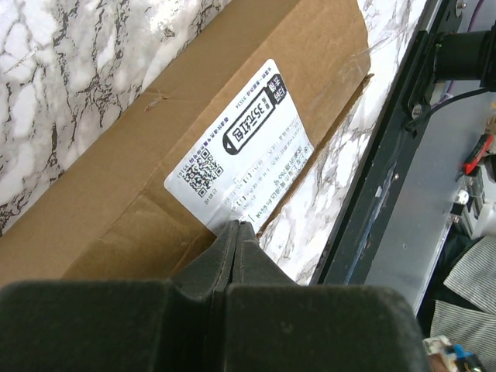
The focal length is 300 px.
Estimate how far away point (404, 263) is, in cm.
60.5
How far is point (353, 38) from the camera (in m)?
0.172
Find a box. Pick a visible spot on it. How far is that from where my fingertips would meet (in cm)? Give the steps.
Where the fingertips would meet: at (237, 228), depth ≈ 14.9 cm
Box: at (111, 221), depth ≈ 10.7 cm
Forward = object depth - fingertip depth = 10.7 - 14.9 = -4.2 cm
Right of the fingertips ≈ -4.3 cm
Down from the fingertips ≈ -0.8 cm
Straight-line distance = sqrt(forward^2 + right^2 + down^2) = sqrt((-4.2)^2 + (-4.3)^2 + (-0.8)^2) = 6.1 cm
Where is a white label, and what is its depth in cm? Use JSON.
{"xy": [238, 170], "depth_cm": 13.9}
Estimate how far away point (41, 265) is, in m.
0.109
